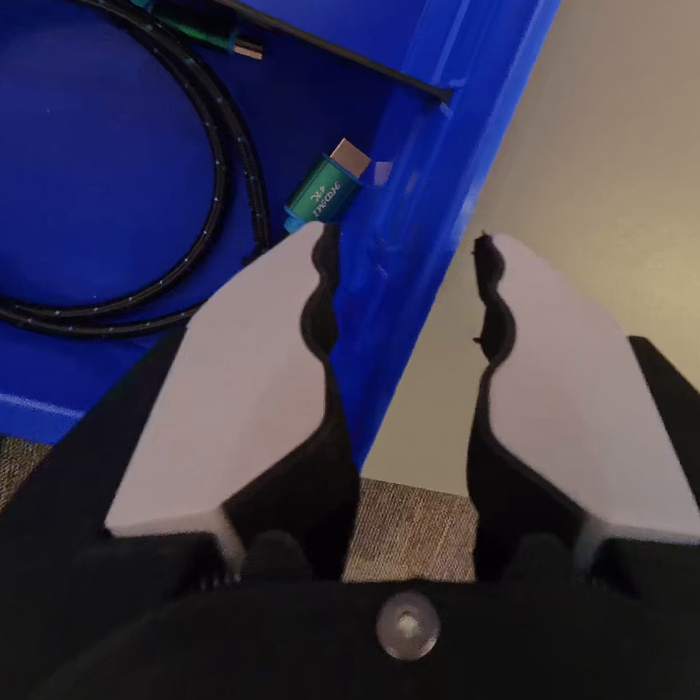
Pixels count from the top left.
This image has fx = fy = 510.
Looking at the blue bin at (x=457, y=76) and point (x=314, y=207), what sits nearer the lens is the blue bin at (x=457, y=76).
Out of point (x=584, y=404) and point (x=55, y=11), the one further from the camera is point (x=55, y=11).
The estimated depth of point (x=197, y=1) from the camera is 16.5 cm.
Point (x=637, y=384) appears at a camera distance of 7.8 cm.
